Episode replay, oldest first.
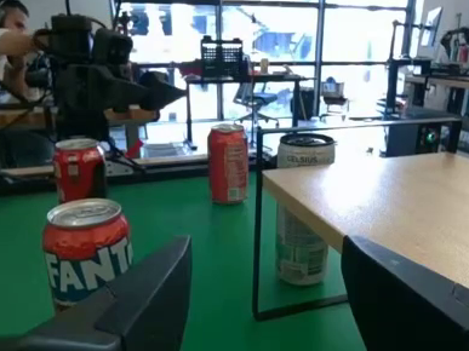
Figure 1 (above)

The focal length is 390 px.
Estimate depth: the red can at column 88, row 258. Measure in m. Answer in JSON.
{"estimate_m": 0.30}

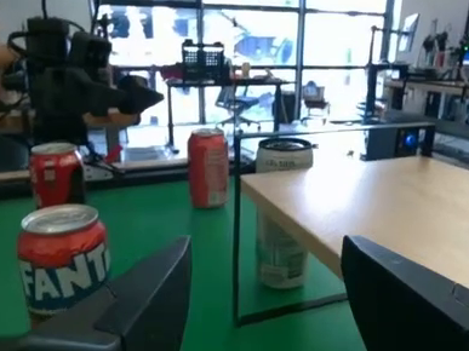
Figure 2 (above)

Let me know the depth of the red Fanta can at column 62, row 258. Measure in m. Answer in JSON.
{"estimate_m": 0.29}

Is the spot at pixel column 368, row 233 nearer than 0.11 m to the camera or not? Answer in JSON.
{"estimate": false}

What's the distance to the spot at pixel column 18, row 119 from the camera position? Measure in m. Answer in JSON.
{"estimate_m": 1.71}

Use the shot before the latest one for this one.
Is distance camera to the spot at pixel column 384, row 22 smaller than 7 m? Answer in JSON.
{"estimate": true}

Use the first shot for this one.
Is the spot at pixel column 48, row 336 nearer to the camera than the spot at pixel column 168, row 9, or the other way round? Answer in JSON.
{"estimate": "spot at pixel column 48, row 336"}

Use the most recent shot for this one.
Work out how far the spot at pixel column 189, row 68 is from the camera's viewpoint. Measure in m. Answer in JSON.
{"estimate_m": 3.78}

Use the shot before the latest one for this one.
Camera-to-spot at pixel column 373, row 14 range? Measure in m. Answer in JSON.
{"estimate_m": 4.21}

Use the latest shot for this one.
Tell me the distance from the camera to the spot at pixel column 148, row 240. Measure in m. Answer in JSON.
{"estimate_m": 0.52}

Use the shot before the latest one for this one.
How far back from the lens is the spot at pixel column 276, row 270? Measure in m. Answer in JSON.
{"estimate_m": 0.43}

